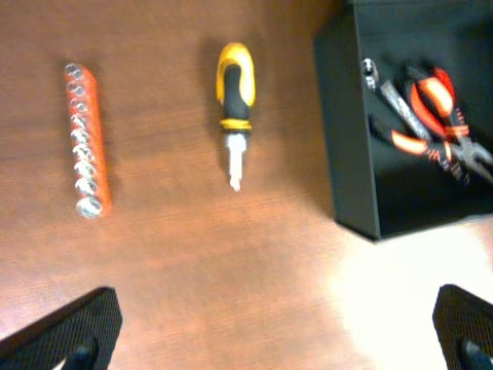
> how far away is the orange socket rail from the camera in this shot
about 26.9 cm
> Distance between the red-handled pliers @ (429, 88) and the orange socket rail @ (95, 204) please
about 31.7 cm
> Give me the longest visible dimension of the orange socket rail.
about 12.1 cm
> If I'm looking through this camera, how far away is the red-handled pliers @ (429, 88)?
about 31.9 cm
